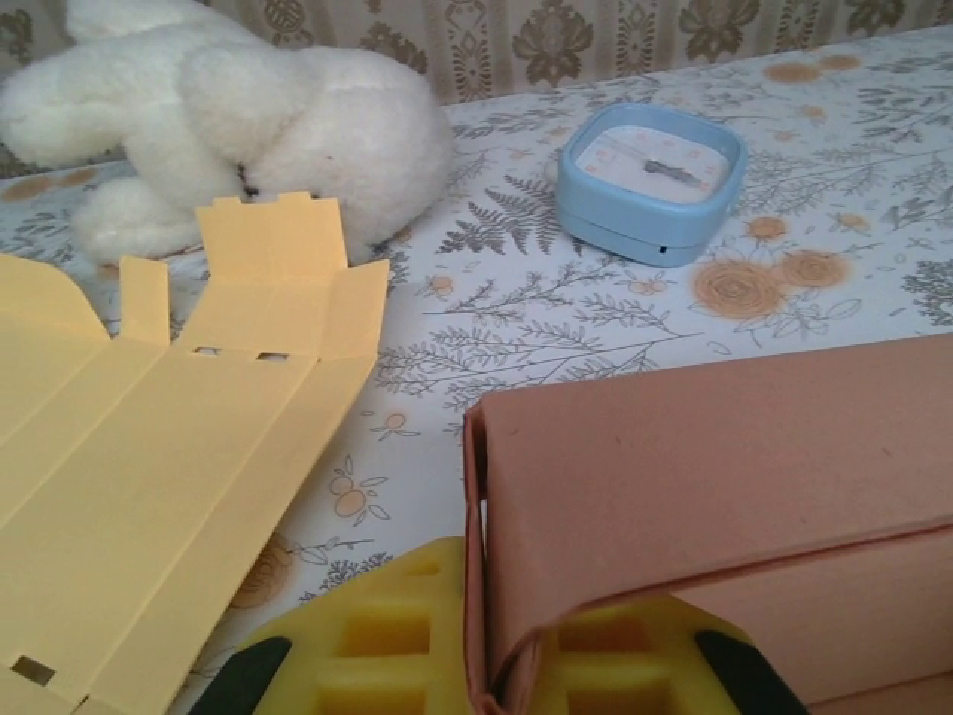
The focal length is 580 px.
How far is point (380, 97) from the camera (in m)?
0.279
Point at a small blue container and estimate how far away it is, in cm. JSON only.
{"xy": [663, 227], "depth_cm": 28.6}
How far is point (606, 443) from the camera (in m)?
0.093
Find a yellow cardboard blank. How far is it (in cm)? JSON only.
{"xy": [157, 458], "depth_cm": 24.9}
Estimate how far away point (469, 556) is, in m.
0.081
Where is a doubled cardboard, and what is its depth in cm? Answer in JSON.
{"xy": [766, 490], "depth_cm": 8.0}
